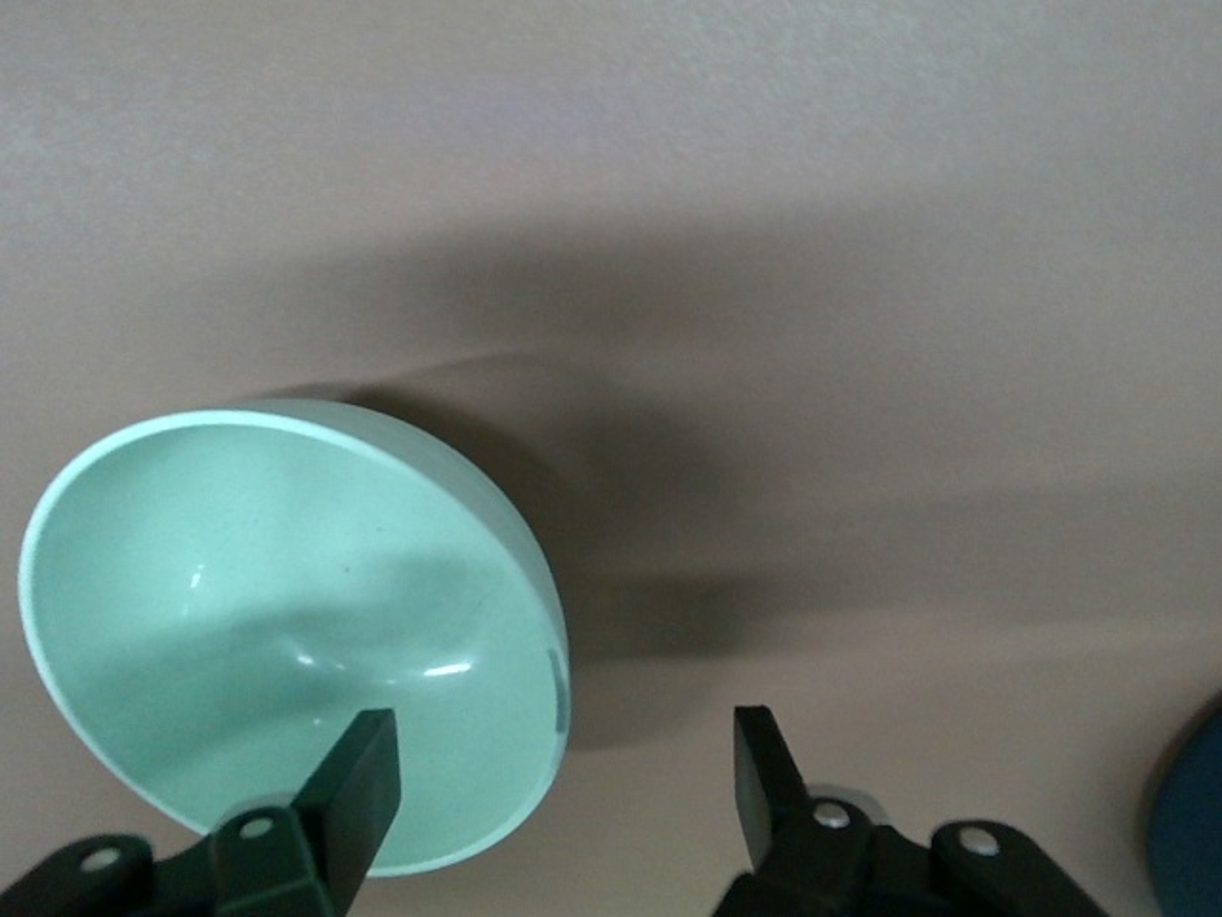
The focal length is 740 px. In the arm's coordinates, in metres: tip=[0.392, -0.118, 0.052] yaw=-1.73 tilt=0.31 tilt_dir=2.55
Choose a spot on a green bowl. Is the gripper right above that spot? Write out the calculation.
Green bowl: pixel (249, 574)
Where the gripper would land: (573, 705)
Gap right in the image ≈ -0.105 m
Gap up in the image ≈ 0.003 m
Image right, in the arm's axes = (cos(yaw), sin(yaw)) = (cos(-1.73), sin(-1.73)) = (-0.159, -0.987)
Image up, in the arm's axes = (-sin(yaw), cos(yaw)) = (0.987, -0.159)
Move = gap right × image right + gap up × image up = -0.105 × (-0.159, -0.987) + 0.003 × (0.987, -0.159) = (0.020, 0.103) m
New position = tip + move = (0.392, -0.118) + (0.020, 0.103) = (0.412, -0.015) m
Length of the move = √(0.020² + 0.103²) = 0.105 m
Lined up (within 0.02 m)? 0.105 ≥ 0.02, so no
